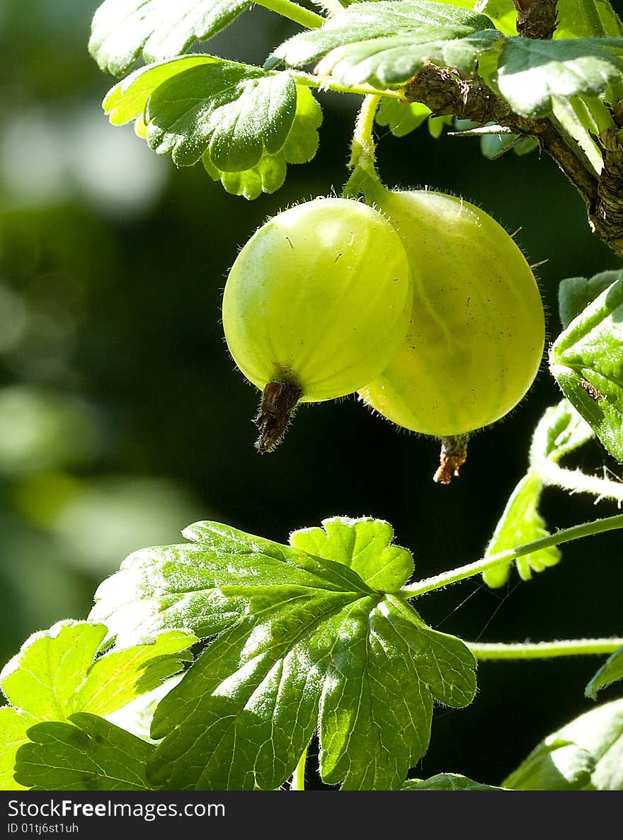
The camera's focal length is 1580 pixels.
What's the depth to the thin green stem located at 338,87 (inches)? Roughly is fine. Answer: 5
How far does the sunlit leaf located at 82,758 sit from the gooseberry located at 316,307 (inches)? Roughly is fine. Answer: 2
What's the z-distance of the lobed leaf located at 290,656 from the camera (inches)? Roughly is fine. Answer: 6
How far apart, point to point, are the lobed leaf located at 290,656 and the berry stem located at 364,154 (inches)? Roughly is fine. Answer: 2
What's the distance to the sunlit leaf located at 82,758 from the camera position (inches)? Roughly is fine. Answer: 6
